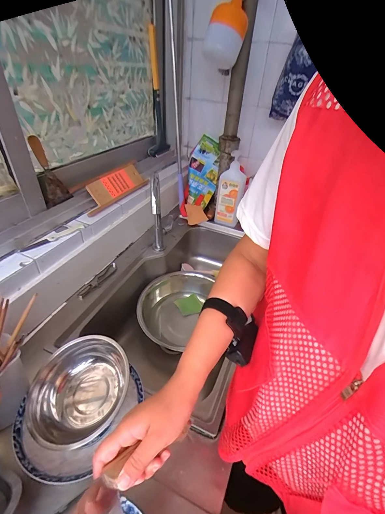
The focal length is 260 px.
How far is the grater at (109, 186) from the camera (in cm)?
88.5
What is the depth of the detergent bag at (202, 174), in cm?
117.7
